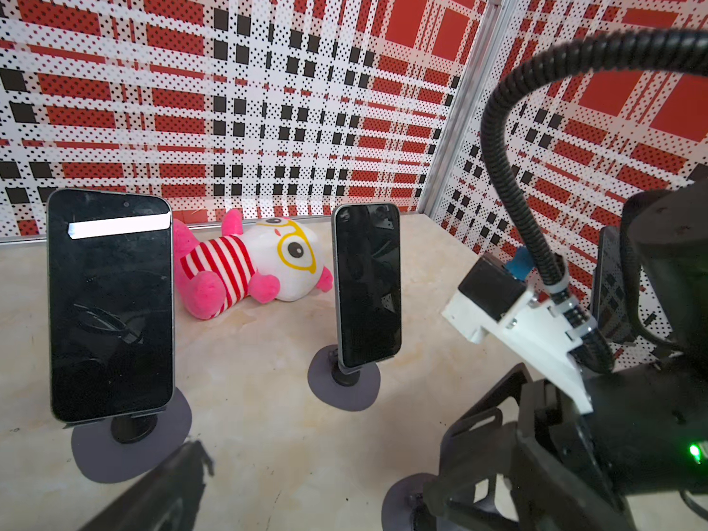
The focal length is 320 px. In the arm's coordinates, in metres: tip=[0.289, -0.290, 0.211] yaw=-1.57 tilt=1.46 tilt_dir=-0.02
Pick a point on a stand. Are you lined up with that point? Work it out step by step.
Stand: pixel (348, 390)
Spot straight below the gripper: below the image
Offset right in the image ≈ 0.040 m
Offset up in the image ≈ 0.184 m
Image right, in the arm's axes = (cos(yaw), sin(yaw)) = (cos(-1.57), sin(-1.57)) = (0.001, -1.000)
Image up, in the arm's axes = (-sin(yaw), cos(yaw)) = (1.000, 0.001)
Move = offset right × image right + offset up × image up = 0.040 × (0.001, -1.000) + 0.184 × (1.000, 0.001) = (0.184, -0.040) m
Target = tip + move = (0.289, -0.290) + (0.184, -0.040) = (0.473, -0.330) m
Length of the move = √(0.184² + (-0.040)²) = 0.188 m
Lined up (within 0.02 m)? 0.188 ≥ 0.02, so no
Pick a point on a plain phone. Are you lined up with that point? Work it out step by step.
Plain phone: pixel (364, 225)
Spot straight below the gripper: below the image
Offset right in the image ≈ 0.018 m
Offset up in the image ≈ 0.223 m
Image right, in the arm's axes = (cos(yaw), sin(yaw)) = (cos(-1.57), sin(-1.57)) = (0.001, -1.000)
Image up, in the arm's axes = (-sin(yaw), cos(yaw)) = (1.000, 0.001)
Move = offset right × image right + offset up × image up = 0.018 × (0.001, -1.000) + 0.223 × (1.000, 0.001) = (0.223, -0.018) m
Target = tip + move = (0.289, -0.290) + (0.223, -0.018) = (0.512, -0.308) m
Length of the move = √(0.223² + (-0.018)²) = 0.224 m
Lined up (within 0.02 m)? 0.224 ≥ 0.02, so no
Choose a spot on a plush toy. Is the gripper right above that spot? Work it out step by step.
Plush toy: pixel (259, 262)
Spot straight below the gripper: below the image
Offset right in the image ≈ -0.086 m
Offset up in the image ≈ 0.287 m
Image right, in the arm's axes = (cos(yaw), sin(yaw)) = (cos(-1.57), sin(-1.57)) = (0.001, -1.000)
Image up, in the arm's axes = (-sin(yaw), cos(yaw)) = (1.000, 0.001)
Move = offset right × image right + offset up × image up = -0.086 × (0.001, -1.000) + 0.287 × (1.000, 0.001) = (0.287, 0.086) m
Target = tip + move = (0.289, -0.290) + (0.287, 0.086) = (0.576, -0.204) m
Length of the move = √(0.287² + 0.086²) = 0.300 m
Lined up (within 0.02 m)? 0.300 ≥ 0.02, so no
